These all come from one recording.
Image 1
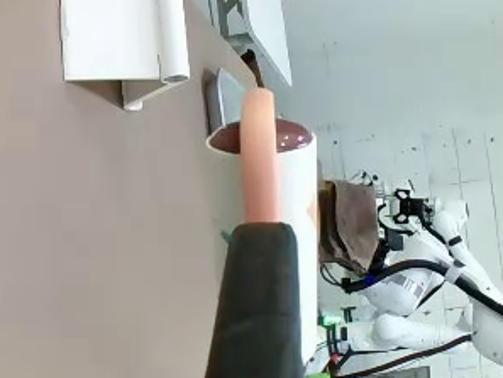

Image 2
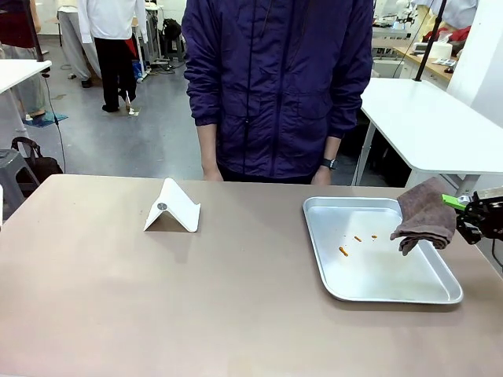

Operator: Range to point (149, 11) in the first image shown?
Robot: 22 in from the camera.
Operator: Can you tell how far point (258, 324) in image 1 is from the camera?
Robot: Its depth is about 5 in.
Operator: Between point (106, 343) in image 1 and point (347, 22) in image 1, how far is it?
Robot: Around 153 in.
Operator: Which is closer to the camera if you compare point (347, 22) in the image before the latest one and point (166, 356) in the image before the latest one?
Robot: Point (166, 356) in the image before the latest one, it seems.
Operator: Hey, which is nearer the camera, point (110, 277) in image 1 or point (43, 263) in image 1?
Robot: Point (43, 263) in image 1 is nearer.
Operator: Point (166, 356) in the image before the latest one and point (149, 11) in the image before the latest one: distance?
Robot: Around 14 in, point to point.
